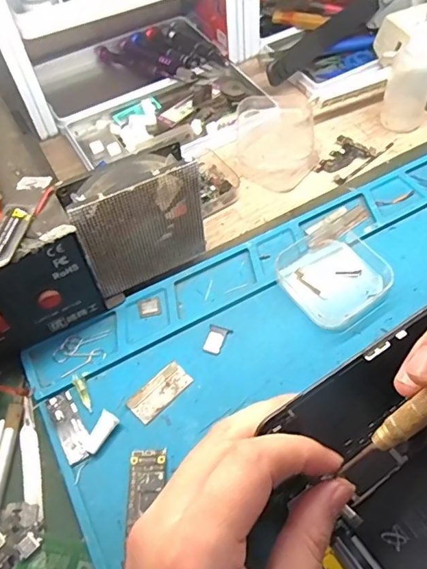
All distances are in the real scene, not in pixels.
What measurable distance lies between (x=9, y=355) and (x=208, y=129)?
249mm

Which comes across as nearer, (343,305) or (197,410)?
(197,410)

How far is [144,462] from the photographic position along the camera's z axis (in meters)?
0.255

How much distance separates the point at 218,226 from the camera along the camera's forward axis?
14.27 inches

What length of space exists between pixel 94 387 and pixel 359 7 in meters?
0.450

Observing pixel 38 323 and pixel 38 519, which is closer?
pixel 38 519

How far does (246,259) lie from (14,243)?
15.4 cm

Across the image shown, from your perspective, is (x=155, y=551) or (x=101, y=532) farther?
(x=101, y=532)

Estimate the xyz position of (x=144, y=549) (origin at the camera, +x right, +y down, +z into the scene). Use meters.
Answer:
(-0.025, 0.095, 0.168)

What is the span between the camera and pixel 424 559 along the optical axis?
0.715 feet

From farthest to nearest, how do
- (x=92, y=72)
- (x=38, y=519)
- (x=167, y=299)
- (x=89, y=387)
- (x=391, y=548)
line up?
(x=92, y=72) → (x=167, y=299) → (x=89, y=387) → (x=38, y=519) → (x=391, y=548)

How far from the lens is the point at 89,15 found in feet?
1.266

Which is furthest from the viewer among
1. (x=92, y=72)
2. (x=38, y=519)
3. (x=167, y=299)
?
(x=92, y=72)

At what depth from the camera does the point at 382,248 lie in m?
0.331

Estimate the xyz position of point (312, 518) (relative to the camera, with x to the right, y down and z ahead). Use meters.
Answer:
(0.039, 0.092, 0.184)

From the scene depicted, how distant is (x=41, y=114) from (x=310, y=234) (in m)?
0.255

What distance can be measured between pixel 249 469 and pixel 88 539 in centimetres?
11.8

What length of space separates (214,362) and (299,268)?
0.089m

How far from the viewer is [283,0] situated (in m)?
0.499

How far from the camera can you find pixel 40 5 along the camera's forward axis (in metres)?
0.362

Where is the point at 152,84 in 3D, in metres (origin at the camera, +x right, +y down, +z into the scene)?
(-0.058, -0.190, 0.452)

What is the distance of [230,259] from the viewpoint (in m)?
0.334

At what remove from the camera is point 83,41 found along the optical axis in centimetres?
48.9
